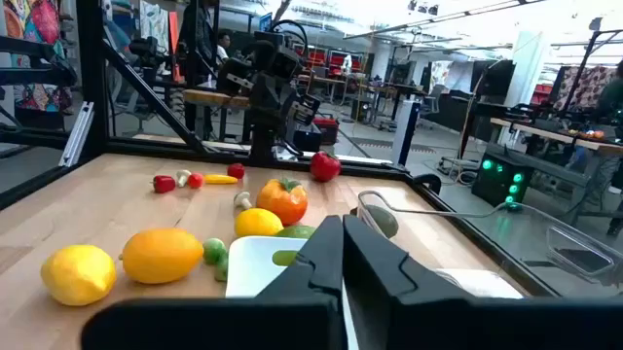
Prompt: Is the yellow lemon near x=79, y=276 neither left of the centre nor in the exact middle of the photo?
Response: No

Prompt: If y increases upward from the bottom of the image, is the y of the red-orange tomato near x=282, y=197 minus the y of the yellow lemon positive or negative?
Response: Positive

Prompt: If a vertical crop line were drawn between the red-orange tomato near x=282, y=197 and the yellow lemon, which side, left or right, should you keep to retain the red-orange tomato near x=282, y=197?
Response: Right

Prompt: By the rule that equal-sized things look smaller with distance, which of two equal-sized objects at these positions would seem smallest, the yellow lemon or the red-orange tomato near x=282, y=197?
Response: The red-orange tomato

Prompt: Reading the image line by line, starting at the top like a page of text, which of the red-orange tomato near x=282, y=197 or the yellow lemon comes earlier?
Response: The red-orange tomato

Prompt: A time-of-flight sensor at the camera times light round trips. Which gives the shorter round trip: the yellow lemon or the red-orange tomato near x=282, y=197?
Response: The yellow lemon

